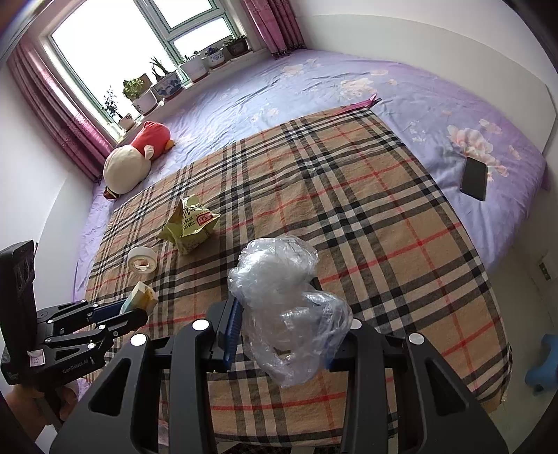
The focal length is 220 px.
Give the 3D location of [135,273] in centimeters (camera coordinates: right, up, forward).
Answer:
(-19.6, -6.0, 24.3)

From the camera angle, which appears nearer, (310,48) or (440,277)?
(440,277)

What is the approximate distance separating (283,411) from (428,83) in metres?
1.11

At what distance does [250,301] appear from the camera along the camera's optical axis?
0.09 m

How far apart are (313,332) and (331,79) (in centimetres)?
119.5

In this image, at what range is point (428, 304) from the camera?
0.382ft

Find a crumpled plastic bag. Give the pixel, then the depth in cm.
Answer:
[279, 290], 9.0 cm

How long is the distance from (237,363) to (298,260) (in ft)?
0.35

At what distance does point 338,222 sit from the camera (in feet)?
0.59

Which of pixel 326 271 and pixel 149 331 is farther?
pixel 149 331

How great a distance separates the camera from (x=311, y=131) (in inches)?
10.80

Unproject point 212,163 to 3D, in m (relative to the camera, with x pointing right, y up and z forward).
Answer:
(-0.106, 0.107, 0.322)

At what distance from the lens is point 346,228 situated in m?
0.17

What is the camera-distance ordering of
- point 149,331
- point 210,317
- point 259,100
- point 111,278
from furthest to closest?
point 259,100 → point 111,278 → point 149,331 → point 210,317

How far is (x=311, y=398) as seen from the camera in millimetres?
110

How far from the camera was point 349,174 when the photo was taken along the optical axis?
20.5 centimetres

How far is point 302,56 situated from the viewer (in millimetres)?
1210

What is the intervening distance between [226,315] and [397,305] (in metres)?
0.11

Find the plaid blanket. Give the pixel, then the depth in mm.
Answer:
(349, 196), 191 mm
